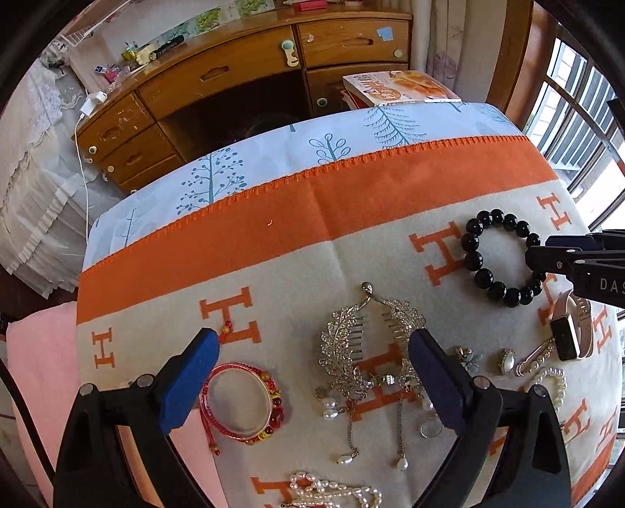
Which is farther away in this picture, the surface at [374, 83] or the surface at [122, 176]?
The surface at [122, 176] is further away.

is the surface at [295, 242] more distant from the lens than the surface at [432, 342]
yes

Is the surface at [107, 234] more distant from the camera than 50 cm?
no

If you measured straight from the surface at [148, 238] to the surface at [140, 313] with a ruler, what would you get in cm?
Best guess: 8.2 cm.

